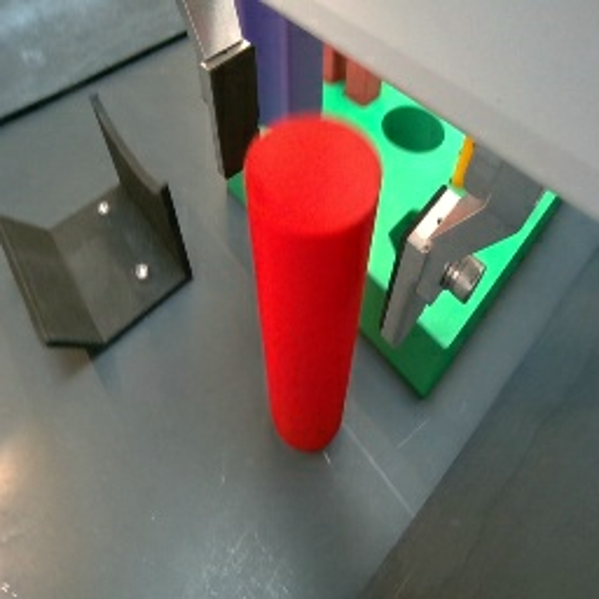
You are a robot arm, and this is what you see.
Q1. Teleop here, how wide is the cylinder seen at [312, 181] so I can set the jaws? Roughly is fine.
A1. 4 centimetres

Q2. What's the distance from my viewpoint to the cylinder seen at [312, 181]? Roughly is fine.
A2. 13 centimetres

